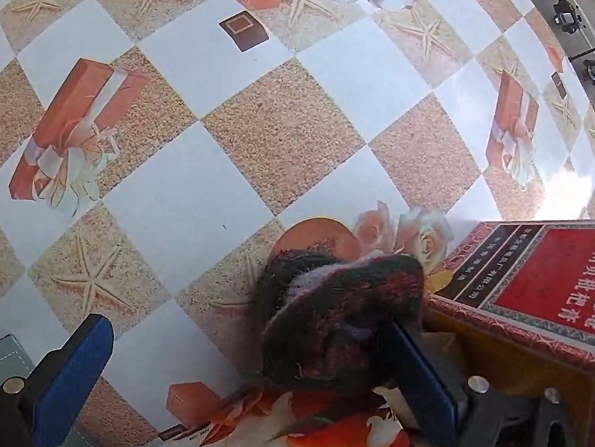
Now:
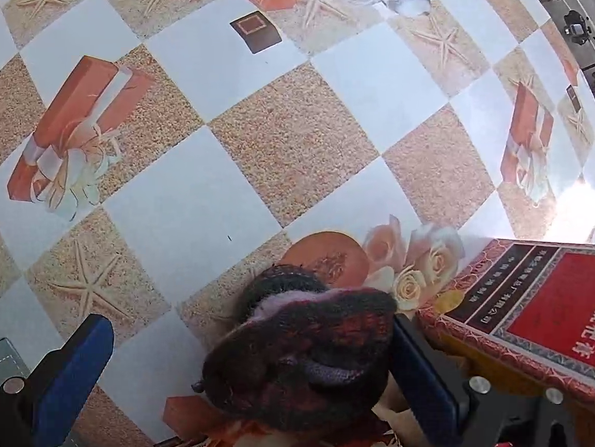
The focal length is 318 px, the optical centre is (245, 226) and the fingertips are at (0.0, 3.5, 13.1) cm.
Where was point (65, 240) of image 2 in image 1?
[67, 236]
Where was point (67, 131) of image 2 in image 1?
[66, 131]
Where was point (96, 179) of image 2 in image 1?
[95, 176]
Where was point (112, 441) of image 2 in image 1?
[117, 432]
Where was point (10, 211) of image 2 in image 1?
[12, 210]
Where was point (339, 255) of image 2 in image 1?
[330, 240]
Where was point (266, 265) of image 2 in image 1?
[263, 252]
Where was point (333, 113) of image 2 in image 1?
[320, 106]
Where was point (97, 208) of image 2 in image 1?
[97, 203]
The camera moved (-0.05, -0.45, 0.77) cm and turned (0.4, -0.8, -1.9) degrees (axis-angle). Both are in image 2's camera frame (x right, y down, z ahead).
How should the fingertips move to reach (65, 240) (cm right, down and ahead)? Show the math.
In image 1: (67, 236)
Lens distortion: too large to triangulate
Depth by eye: about 14.7 cm
Right of the camera: about -9.4 cm
Down from the camera: about 0.8 cm
Offset = (right, down, depth) - fingertips = (-9.4, 0.8, 14.7) - (0.0, 3.5, 13.1) = (-9.4, -2.7, 1.6) cm
Between the fingers? no
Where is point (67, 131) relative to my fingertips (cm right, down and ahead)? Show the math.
In image 1: (66, 131)
Lens distortion: too large to triangulate
Depth by eye: about 14.7 cm
Right of the camera: about -9.6 cm
Down from the camera: about -5.1 cm
Offset = (right, down, depth) - fingertips = (-9.6, -5.1, 14.7) - (0.0, 3.5, 13.1) = (-9.6, -8.6, 1.6) cm
Between the fingers? no
